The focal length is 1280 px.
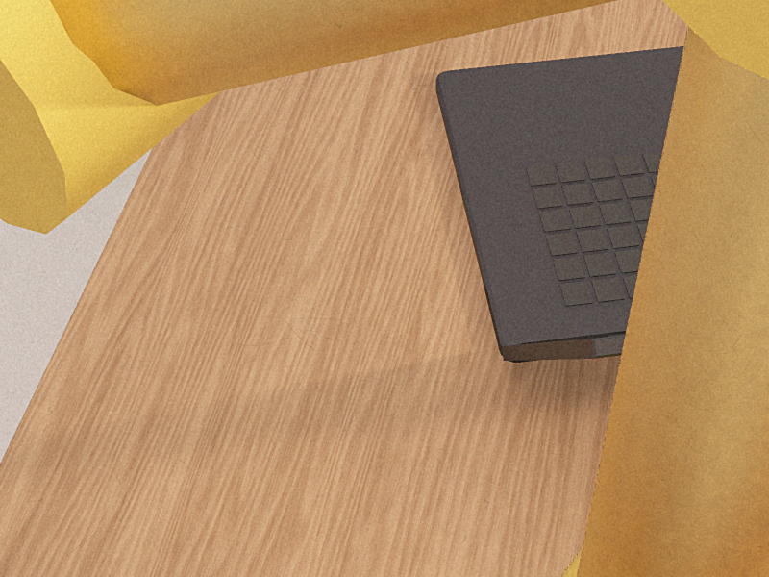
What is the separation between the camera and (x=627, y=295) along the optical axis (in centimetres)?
74.6

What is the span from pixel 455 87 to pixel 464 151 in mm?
59

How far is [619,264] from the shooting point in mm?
759

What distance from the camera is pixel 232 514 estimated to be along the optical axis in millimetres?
674

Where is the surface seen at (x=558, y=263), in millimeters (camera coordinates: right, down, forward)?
(103, -15, 759)

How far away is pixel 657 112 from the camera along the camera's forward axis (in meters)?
0.84

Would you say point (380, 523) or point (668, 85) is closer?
point (380, 523)

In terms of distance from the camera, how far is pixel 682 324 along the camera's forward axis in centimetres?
28.7

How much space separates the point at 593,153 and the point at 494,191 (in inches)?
2.86

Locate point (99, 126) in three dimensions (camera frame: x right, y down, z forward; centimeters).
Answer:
(-7.9, -4.5, 35.4)

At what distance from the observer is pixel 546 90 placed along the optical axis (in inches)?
33.50

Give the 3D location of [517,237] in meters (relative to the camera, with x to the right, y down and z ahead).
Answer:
(0.081, -0.031, 0.773)

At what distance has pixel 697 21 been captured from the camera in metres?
0.20

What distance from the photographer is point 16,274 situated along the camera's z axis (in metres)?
1.57

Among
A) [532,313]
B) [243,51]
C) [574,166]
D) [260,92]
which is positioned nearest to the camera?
[243,51]

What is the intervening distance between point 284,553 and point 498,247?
22.9 cm

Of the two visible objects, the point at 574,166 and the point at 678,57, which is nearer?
the point at 574,166

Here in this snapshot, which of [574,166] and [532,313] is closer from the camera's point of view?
[532,313]

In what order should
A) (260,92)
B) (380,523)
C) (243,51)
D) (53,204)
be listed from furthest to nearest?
(260,92), (380,523), (53,204), (243,51)

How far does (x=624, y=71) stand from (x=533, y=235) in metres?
0.16

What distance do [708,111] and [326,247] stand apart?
549mm

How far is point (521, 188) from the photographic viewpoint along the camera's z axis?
79.7 cm

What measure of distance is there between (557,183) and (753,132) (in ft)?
1.86
